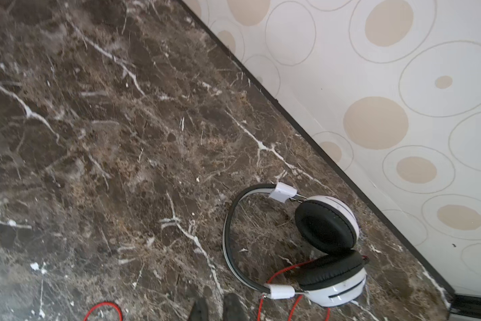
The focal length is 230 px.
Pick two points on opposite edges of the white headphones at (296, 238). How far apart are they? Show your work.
Real size ≈ 15.6 cm
Endpoints: (288, 298), (303, 197)
Size in the image = √((303 − 288)² + (298 − 197)²) = 102 px
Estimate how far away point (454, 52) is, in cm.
29.6
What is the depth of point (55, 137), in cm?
35.1
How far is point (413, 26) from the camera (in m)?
0.308
